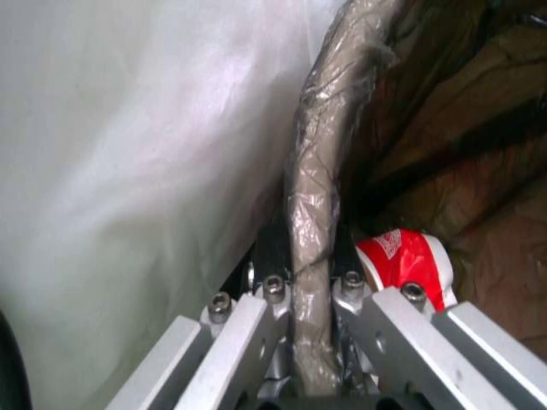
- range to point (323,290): 0.098 metres
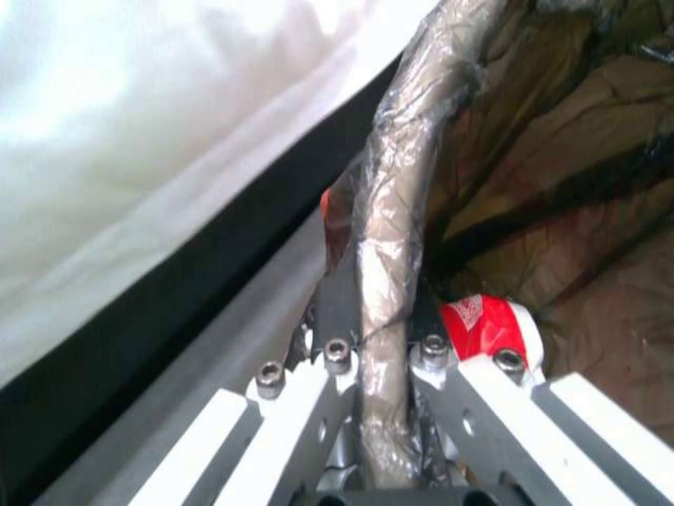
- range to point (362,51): 0.270 metres
